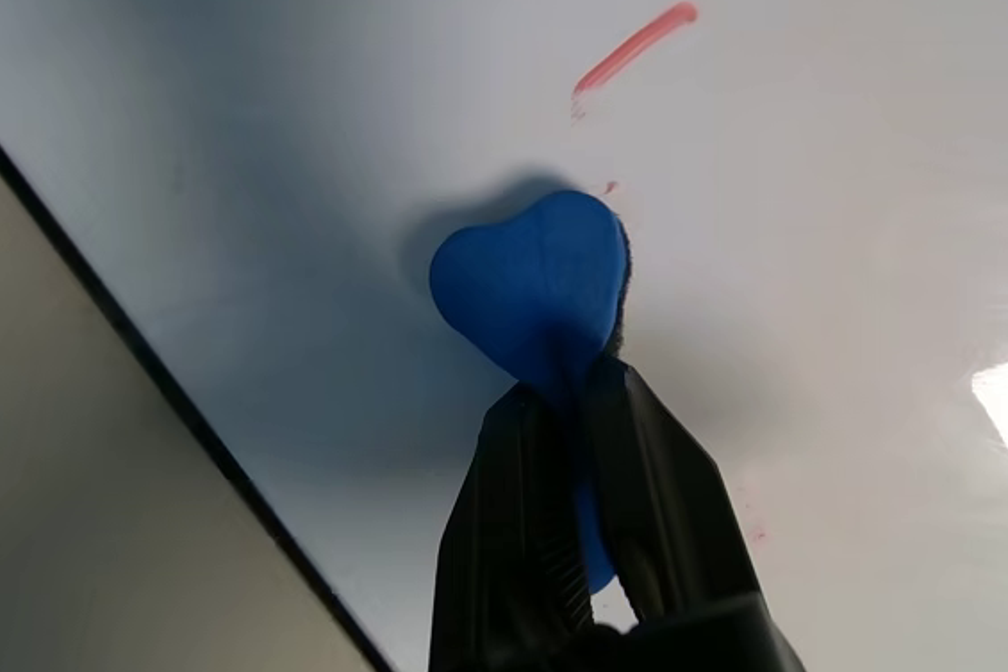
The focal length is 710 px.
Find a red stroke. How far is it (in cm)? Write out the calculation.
Location: (630, 49)
Endpoints: (574, 89), (694, 5)
Span in the image = √((694 − 574)² + (89 − 5)²) = 146 px
Physical span ≈ 2.6 cm
Depth = focal length × physical span ÷ span in the image = 710 × 2.6 ÷ 146 = 12.6 cm
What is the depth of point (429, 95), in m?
0.141
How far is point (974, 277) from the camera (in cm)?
13.5
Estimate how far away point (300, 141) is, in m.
0.148
